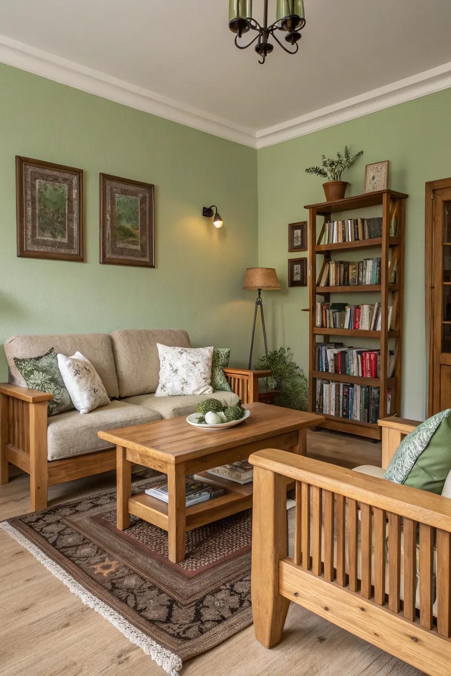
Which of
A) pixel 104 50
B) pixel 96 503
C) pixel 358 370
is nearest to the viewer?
pixel 96 503

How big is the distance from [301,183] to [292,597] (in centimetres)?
401

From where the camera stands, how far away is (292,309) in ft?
15.8

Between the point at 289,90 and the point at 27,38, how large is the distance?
2001 millimetres

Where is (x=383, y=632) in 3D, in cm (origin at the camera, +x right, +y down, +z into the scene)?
(40, 75, 121)

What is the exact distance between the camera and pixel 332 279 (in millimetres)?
4152

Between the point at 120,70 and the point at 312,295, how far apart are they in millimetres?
2364

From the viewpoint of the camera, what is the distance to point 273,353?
4.78 m

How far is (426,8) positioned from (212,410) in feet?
8.94

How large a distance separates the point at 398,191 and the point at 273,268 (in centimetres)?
145

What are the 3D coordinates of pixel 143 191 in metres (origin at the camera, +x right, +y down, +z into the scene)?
(-0.69, -1.24, 4.02)

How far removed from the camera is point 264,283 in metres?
4.45

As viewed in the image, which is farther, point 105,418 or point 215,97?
point 215,97

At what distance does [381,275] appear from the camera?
3.75 m

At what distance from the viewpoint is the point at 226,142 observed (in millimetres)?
4699

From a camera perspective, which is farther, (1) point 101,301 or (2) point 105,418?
(1) point 101,301

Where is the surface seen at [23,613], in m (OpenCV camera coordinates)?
(-0.72, 0.98, 1.70)

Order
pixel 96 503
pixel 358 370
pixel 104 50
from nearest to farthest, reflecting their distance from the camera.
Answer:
pixel 96 503, pixel 104 50, pixel 358 370

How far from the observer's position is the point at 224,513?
2.26 metres

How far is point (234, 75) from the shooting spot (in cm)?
366

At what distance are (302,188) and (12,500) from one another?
12.0ft

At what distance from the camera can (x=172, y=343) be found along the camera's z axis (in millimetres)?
3938

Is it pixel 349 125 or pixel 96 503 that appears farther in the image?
pixel 349 125
